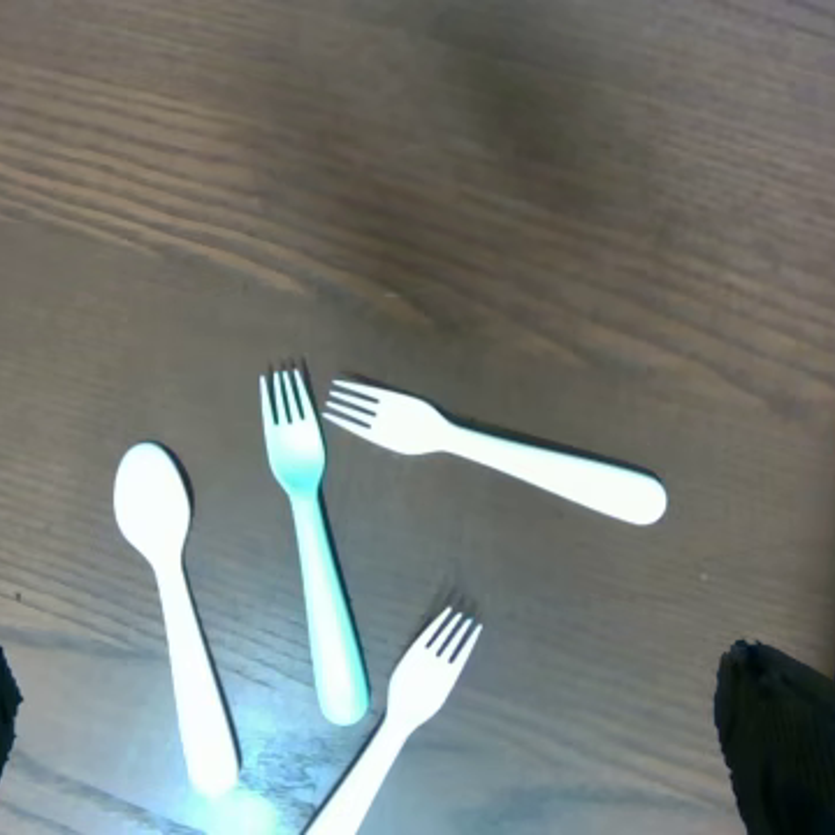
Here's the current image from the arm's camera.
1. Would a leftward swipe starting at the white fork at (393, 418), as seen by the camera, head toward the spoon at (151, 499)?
yes
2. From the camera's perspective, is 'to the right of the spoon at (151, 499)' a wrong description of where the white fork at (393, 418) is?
no
